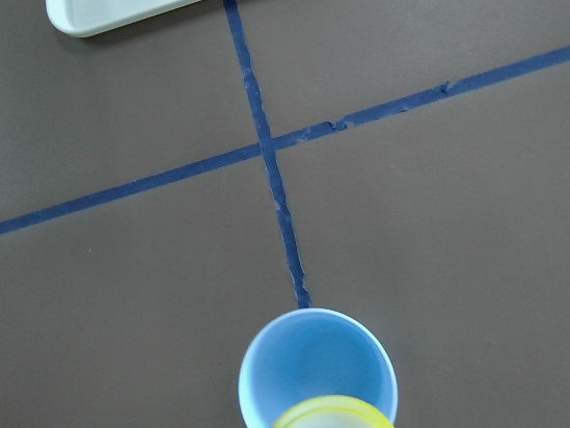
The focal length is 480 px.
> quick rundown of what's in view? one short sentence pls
A light blue cup, a round yellow-rimmed object, the edge of a white tray-like item, and blue tape lines on a grey surface.
> Does the camera see the point at (x=288, y=22) from a shorter distance than the point at (x=488, y=145)? Yes or no?
No.
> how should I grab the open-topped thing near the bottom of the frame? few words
Pinch its side wall gently, keep it upright.
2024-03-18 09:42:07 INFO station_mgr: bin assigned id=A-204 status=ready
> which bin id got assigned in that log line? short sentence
The assigned bin id is A-204.
> Quick check: how far is the cup at (x=318, y=373) from the point at (x=488, y=145) (mm)?
Approx. 183mm.
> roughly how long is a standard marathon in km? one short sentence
A standard marathon is about 42.2 km long.
> What distance separates the cup at (x=318, y=373) from the camera (mm)?
Approx. 290mm.
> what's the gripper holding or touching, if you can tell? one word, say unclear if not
Unclear
